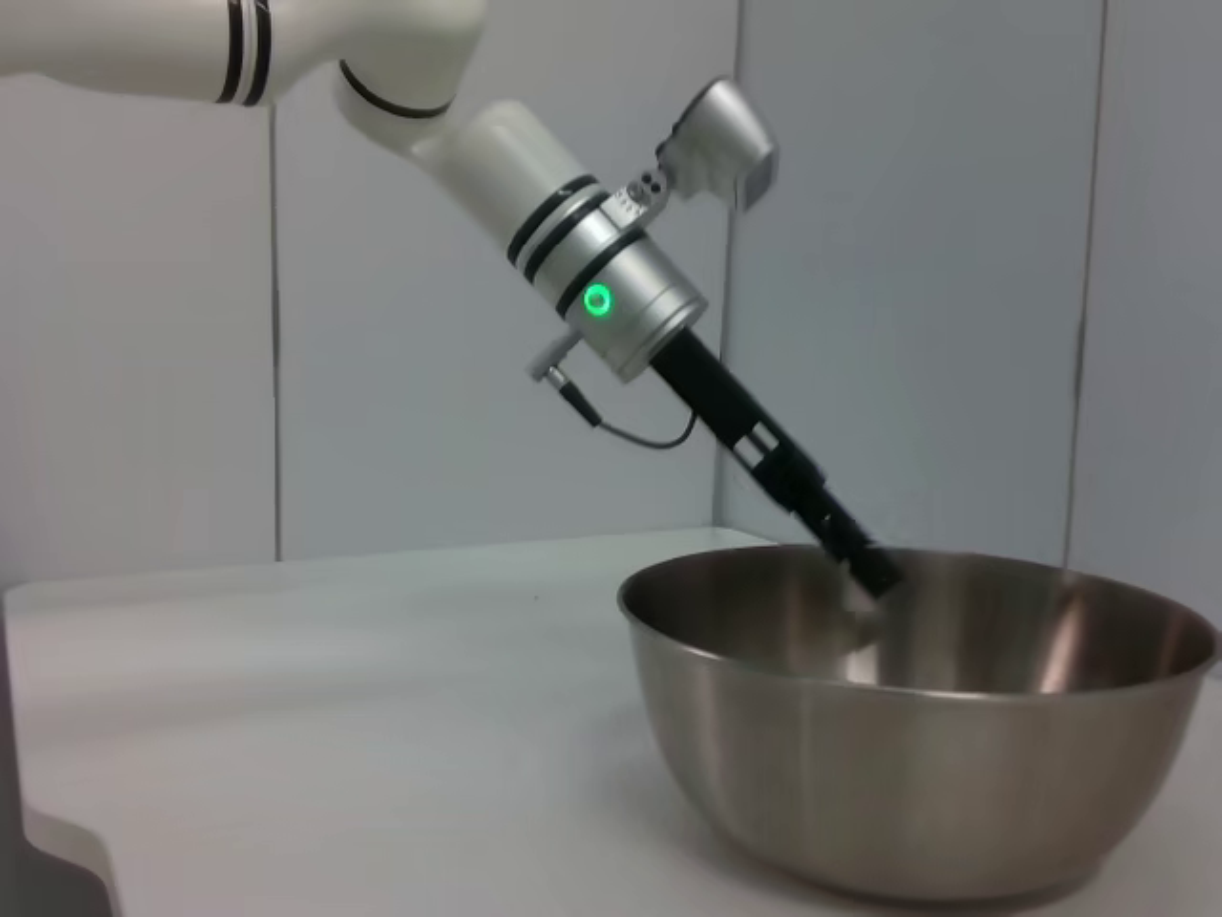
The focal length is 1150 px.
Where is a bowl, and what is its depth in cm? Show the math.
Position in the image: (917, 767)
Edges: (648, 709), (1180, 742)
Apparent size = √((1180 − 648)² + (742 − 709)²) = 533 px
Actual size ≈ 17.8 cm
Distance from the camera = focal length × actual size / apparent size = 1150 × 17.8 / 533 = 38.4 cm
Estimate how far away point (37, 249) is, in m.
0.766
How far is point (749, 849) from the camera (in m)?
0.411
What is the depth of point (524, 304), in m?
0.938
